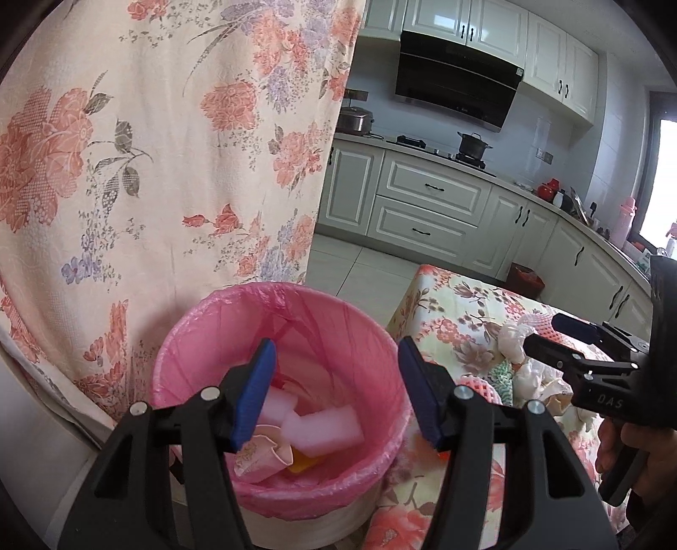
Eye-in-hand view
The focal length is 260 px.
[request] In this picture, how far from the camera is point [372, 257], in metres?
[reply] around 1.86 meters
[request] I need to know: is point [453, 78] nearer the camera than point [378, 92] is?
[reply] yes
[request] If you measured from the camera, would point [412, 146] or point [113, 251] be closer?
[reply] point [113, 251]
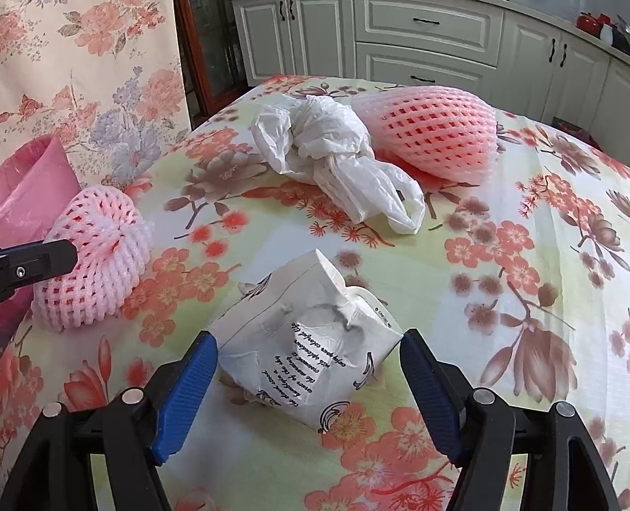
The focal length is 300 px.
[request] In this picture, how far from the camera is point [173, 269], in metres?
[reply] around 0.19 meters
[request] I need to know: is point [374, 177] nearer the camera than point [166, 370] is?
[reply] no
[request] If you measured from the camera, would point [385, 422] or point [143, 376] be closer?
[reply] point [385, 422]
